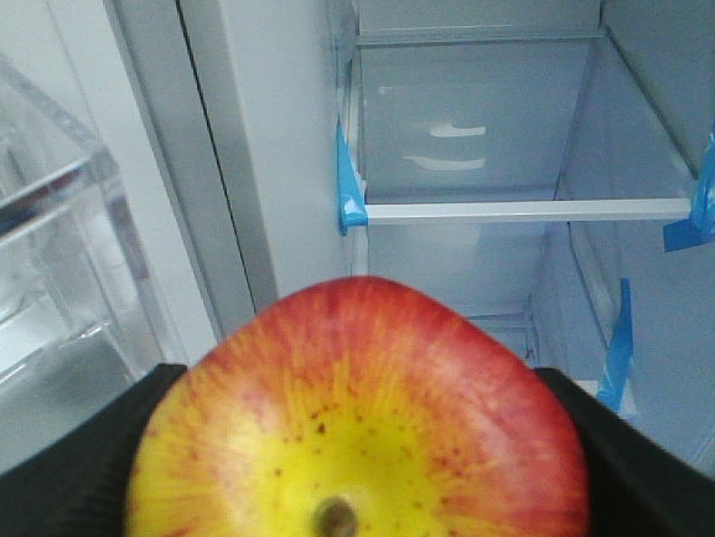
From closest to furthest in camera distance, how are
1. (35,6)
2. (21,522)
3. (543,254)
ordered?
(21,522) < (35,6) < (543,254)

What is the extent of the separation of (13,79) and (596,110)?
27.98 inches

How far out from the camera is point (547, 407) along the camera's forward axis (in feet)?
0.326

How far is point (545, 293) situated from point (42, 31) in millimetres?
877

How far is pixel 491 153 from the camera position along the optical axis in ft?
2.798

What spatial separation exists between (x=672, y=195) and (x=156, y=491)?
0.562m

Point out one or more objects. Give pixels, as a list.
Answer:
- inner shelf (523,210)

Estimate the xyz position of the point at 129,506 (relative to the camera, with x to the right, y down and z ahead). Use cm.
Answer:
(-3.2, 3.3, 8.7)

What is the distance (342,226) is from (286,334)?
41.0 centimetres

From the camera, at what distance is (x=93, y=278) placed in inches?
7.26

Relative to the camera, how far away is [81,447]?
0.278 ft

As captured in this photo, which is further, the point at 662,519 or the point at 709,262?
the point at 709,262

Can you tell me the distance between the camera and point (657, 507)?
0.238ft

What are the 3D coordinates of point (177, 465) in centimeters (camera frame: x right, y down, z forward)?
(-2.8, 3.0, 9.5)

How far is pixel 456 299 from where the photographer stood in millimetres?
1054

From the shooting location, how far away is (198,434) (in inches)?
3.62

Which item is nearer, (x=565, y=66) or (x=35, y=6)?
(x=35, y=6)

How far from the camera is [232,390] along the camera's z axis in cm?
8.9
